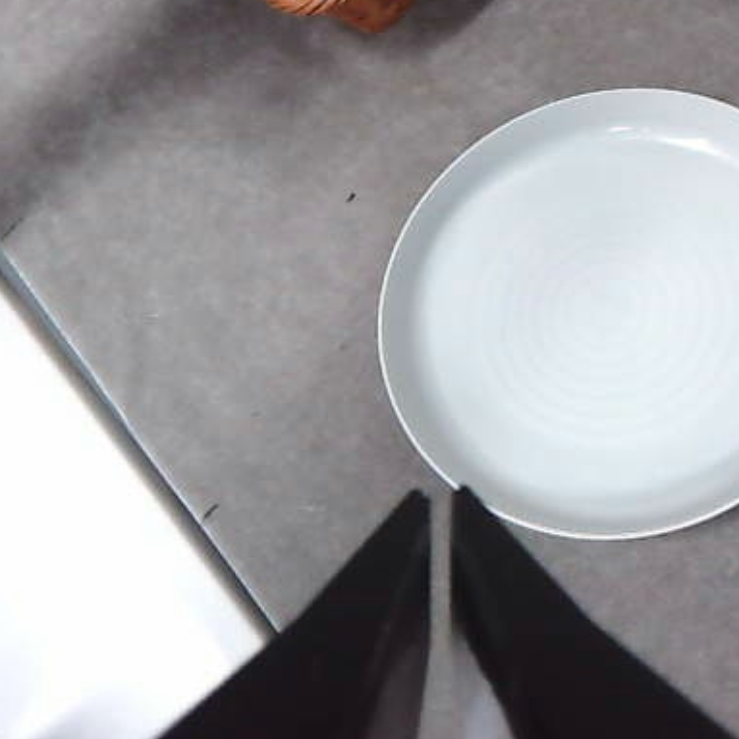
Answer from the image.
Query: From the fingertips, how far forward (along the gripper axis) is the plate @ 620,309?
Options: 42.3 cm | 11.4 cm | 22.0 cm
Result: 22.0 cm
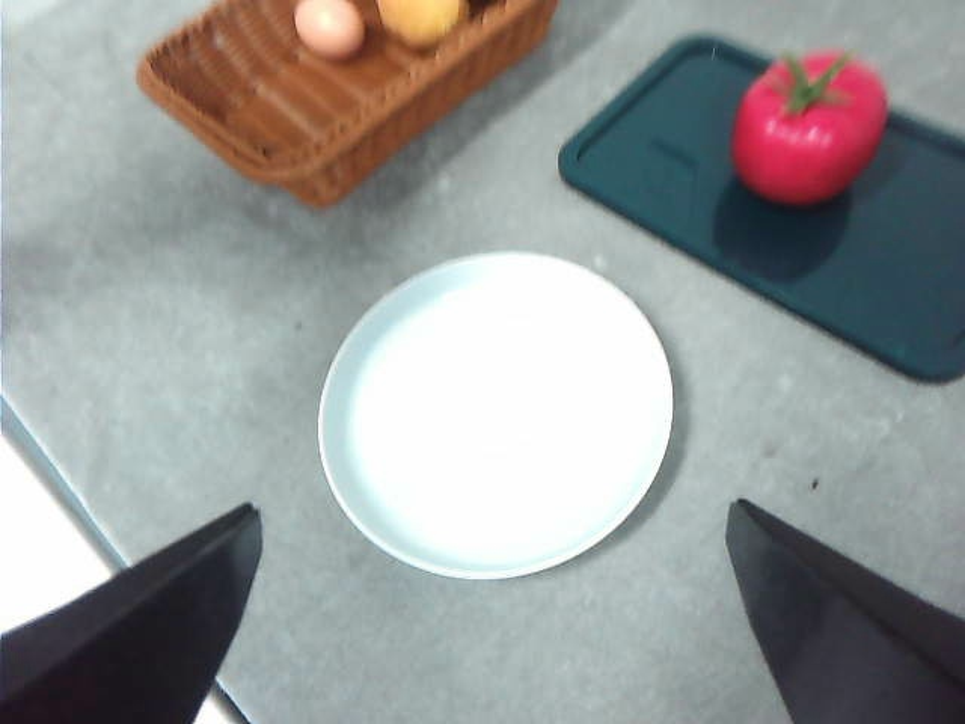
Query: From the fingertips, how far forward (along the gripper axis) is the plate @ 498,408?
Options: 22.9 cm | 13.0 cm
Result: 22.9 cm
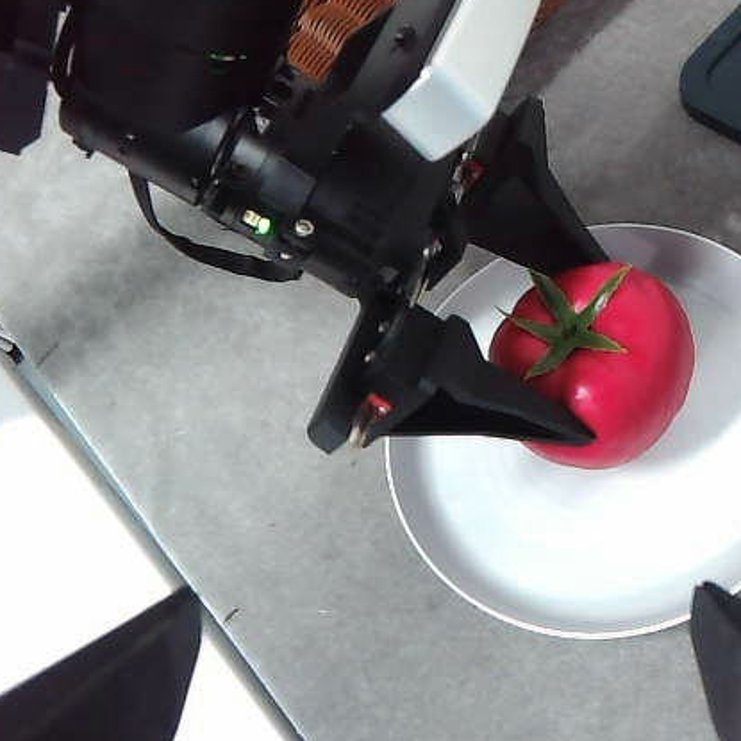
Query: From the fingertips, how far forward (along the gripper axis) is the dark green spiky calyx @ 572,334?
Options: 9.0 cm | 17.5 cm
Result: 17.5 cm
